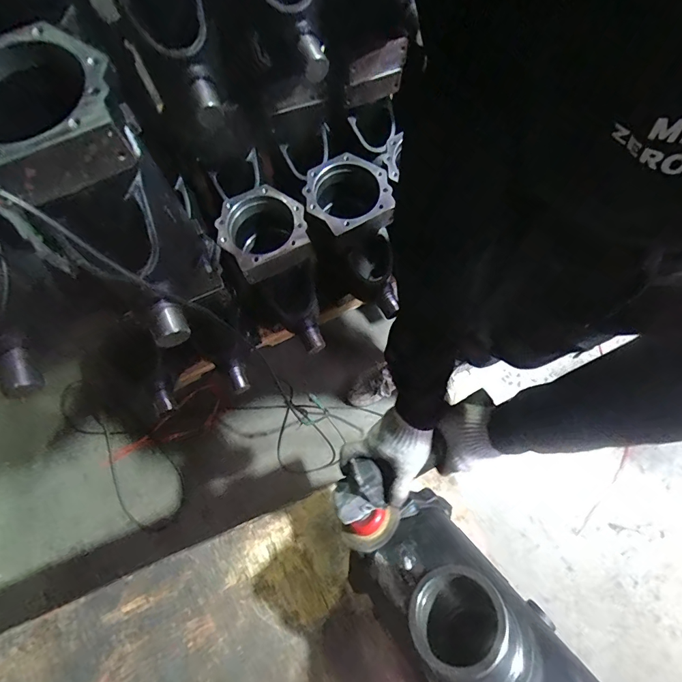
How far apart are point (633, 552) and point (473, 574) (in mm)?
1073

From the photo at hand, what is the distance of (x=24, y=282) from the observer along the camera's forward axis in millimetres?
610

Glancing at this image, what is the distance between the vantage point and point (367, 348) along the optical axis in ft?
4.32

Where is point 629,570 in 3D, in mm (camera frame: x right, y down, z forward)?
(823, 655, 1137)

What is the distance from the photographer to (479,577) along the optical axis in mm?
428

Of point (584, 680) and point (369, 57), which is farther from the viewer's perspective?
point (369, 57)

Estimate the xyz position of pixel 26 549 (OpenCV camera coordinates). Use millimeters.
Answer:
(-950, 629, 1202)

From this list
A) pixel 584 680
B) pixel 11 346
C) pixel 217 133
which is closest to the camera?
pixel 584 680

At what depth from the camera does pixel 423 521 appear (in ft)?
1.92

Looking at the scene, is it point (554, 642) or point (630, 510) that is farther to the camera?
point (630, 510)

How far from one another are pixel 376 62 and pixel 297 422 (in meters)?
0.97

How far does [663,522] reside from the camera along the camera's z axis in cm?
117.3

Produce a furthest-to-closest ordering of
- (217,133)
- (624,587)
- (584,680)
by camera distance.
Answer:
1. (624,587)
2. (217,133)
3. (584,680)

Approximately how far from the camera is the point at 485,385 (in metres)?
1.25

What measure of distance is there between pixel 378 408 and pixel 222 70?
931 millimetres

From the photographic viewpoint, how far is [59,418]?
1330mm

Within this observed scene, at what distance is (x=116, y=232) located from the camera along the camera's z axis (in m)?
0.55

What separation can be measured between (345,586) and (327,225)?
68.9cm

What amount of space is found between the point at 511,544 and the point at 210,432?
37.23 inches

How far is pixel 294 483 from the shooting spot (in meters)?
1.22

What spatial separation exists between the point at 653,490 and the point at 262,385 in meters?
1.23

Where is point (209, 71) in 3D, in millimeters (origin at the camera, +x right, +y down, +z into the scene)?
(-218, -445, 658)

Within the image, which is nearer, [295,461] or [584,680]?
[584,680]
